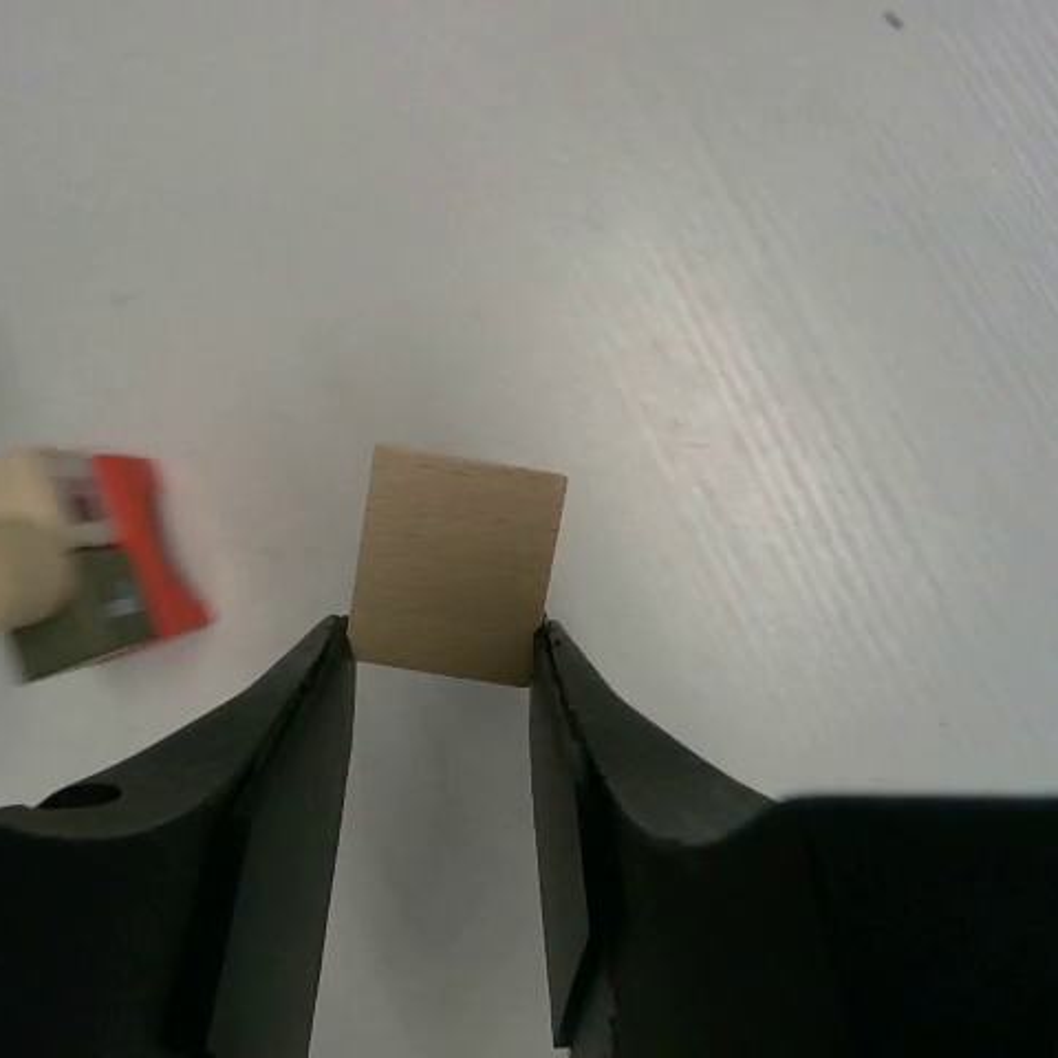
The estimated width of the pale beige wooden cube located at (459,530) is three centimetres.
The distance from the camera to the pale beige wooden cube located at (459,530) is thirteen centimetres.
